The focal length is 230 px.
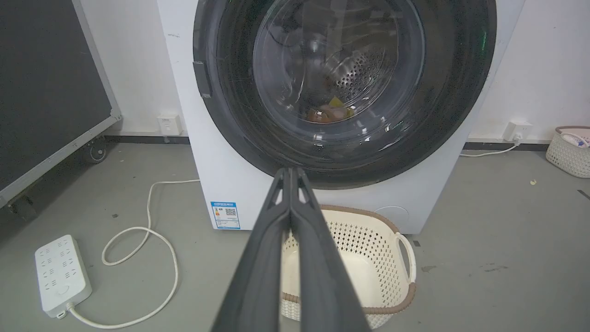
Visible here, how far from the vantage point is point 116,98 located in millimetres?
1039

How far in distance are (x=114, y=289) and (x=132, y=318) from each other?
105 mm

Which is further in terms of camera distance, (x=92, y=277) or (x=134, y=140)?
(x=134, y=140)

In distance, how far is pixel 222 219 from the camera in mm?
641

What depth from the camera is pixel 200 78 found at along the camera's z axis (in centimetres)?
38.9

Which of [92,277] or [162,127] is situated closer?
[92,277]

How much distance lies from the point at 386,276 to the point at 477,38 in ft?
1.668

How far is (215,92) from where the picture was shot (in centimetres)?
40.9

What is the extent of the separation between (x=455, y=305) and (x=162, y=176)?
1.066 m

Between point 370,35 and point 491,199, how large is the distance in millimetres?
821

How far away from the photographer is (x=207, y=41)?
36.5 cm

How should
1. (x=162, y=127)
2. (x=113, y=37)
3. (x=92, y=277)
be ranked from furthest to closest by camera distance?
1. (x=162, y=127)
2. (x=113, y=37)
3. (x=92, y=277)

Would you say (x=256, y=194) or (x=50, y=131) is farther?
(x=50, y=131)

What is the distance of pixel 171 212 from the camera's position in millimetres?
766

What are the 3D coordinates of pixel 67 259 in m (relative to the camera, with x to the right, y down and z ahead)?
(-0.622, 0.270, 0.584)

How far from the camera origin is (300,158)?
48.0cm

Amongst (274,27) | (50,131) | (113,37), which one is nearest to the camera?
(274,27)

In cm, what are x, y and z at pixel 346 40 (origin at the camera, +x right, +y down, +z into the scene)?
(9.7, -22.2, 40.9)

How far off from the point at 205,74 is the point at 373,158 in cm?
36.0

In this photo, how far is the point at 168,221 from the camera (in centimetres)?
73.5

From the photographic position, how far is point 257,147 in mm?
466

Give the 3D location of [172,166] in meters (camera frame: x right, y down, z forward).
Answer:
(-0.542, 0.024, 0.996)

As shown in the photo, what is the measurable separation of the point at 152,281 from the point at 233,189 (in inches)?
12.52
